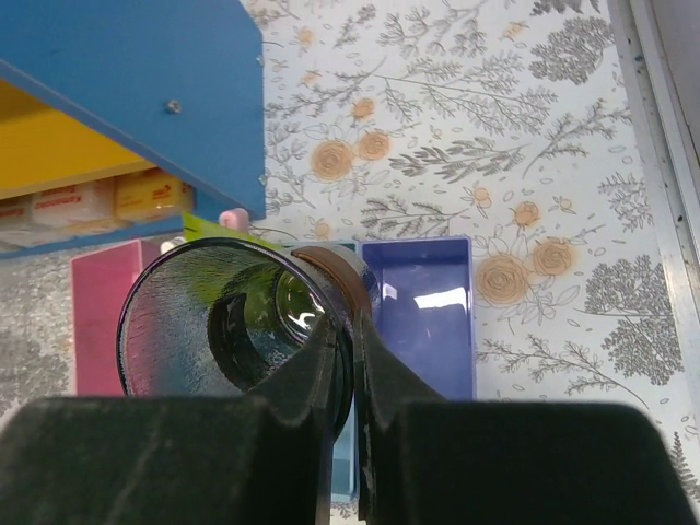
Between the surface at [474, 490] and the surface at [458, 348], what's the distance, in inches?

Roughly 12.3 inches.

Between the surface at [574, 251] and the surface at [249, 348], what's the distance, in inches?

Roughly 10.1 inches.

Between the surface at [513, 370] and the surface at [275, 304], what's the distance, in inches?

Roughly 8.2 inches.

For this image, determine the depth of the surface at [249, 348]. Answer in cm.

The camera is 19.1 centimeters from the surface at [249, 348].

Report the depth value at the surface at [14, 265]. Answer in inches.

I'd estimate 18.9 inches.

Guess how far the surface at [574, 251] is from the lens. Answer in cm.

Estimated at 32.3 centimeters.

